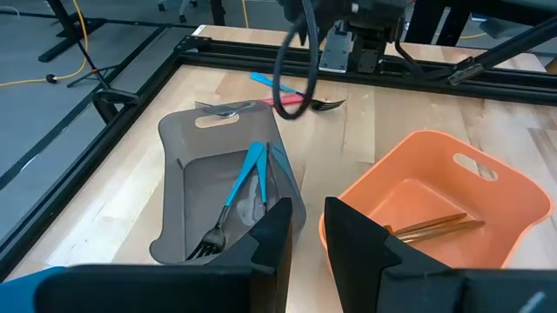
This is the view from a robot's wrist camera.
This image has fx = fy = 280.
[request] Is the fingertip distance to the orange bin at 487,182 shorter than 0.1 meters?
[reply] no
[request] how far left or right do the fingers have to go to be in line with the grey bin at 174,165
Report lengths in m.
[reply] 0.157 to the left
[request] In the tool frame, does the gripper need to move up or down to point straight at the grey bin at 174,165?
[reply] down
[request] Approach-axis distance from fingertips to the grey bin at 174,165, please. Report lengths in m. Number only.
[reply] 0.262
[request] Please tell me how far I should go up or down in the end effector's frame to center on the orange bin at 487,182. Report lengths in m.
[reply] 0.071 down
